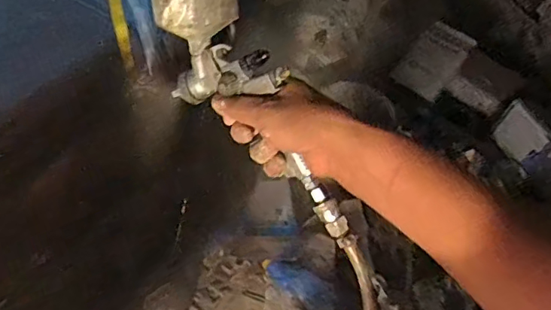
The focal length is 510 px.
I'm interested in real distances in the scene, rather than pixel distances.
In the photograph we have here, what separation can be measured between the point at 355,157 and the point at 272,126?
0.079 m

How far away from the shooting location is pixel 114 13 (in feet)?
2.049

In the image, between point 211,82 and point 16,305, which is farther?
point 16,305

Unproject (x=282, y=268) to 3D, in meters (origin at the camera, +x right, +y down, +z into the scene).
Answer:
(0.013, 0.324, 1.530)

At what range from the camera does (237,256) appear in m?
1.548

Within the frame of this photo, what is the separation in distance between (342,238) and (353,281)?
1047 mm

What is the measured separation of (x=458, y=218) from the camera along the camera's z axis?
421 mm

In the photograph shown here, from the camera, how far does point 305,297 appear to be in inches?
58.90

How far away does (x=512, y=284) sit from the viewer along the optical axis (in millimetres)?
405

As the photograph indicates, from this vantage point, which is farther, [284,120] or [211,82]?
[211,82]

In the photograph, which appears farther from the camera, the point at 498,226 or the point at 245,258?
the point at 245,258

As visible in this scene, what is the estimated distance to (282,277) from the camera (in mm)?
1528

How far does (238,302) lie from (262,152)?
1.122 metres

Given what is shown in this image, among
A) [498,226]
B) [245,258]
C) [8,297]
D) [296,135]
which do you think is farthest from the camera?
[245,258]

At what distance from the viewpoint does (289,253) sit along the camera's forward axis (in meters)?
1.528

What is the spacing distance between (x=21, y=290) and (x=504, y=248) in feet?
1.697

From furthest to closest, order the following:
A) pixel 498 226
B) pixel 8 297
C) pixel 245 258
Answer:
1. pixel 245 258
2. pixel 8 297
3. pixel 498 226

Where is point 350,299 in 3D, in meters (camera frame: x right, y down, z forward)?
(0.197, 0.390, 1.487)

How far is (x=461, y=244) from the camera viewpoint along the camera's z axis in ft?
1.399

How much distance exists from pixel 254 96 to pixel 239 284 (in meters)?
1.141

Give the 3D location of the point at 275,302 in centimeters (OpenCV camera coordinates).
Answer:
(-0.7, 41.5, 151.7)

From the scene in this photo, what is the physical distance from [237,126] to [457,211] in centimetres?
21.2

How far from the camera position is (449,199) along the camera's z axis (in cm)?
42.1
